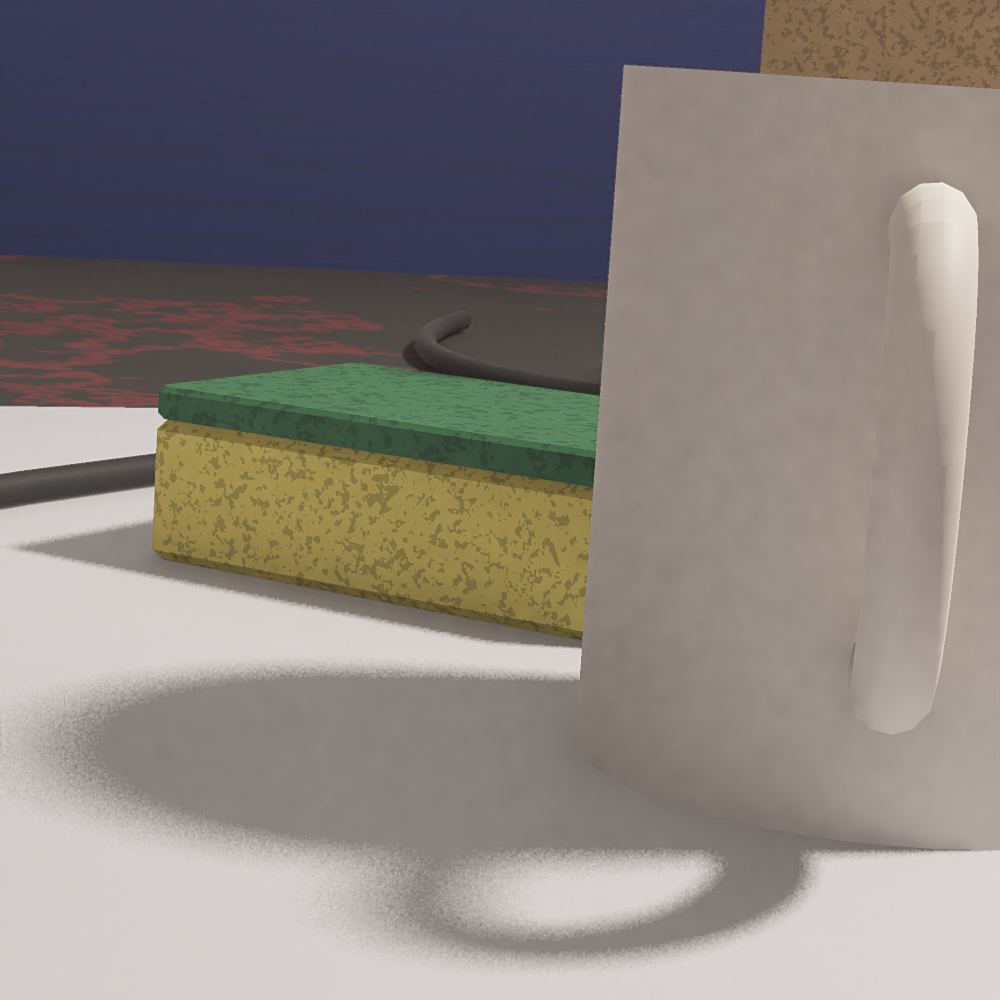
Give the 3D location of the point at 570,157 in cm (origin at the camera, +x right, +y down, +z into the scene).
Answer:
(3.1, -15.1, 114.0)

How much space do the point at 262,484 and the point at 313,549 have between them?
15 mm

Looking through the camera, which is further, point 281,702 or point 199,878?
point 281,702

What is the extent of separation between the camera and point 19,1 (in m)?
1.074

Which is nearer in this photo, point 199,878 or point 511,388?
point 199,878

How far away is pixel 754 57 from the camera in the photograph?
3.777 ft

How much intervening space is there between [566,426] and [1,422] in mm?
219

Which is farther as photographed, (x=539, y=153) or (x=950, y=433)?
(x=539, y=153)

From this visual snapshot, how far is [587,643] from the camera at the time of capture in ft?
1.164

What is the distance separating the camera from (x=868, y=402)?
0.315 meters

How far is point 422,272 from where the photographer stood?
1.134 metres

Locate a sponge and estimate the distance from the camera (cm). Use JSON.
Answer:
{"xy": [385, 488], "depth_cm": 44.1}

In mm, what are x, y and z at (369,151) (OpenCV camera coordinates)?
(-57, -151, 1119)

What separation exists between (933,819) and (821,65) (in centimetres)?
20.1

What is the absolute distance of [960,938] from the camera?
28.9cm

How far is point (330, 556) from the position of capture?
0.449m

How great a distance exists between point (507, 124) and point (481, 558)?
71.9cm

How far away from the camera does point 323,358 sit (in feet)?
2.623
